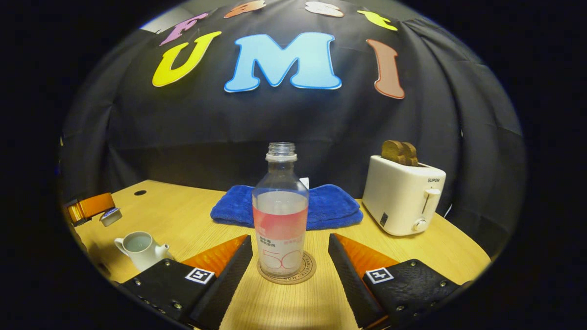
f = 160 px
What depth would a depth sensor at the camera report for the spot at pixel (373, 183) (cm)?
36.7
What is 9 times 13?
117
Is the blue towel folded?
Yes, the blue towel is folded.
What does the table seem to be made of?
Light-coloured wood
Guess how far the round coaster seen at (305, 274) is from the lens. [cm]
16.8
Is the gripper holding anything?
No, its fingers are open and not gripping anything.
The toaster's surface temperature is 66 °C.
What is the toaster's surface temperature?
66 °C
